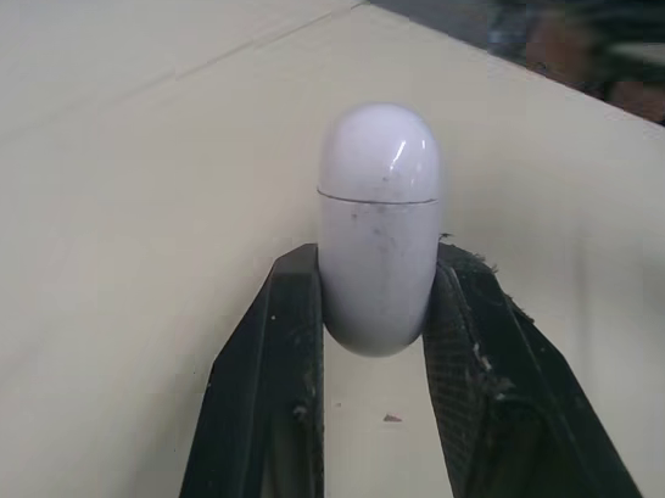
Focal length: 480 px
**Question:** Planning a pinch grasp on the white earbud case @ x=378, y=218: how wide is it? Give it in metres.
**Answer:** around 0.020 m

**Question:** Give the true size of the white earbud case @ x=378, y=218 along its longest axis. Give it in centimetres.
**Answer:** around 4.2 cm

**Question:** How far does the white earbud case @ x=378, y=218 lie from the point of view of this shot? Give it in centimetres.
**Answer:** around 7.1 cm

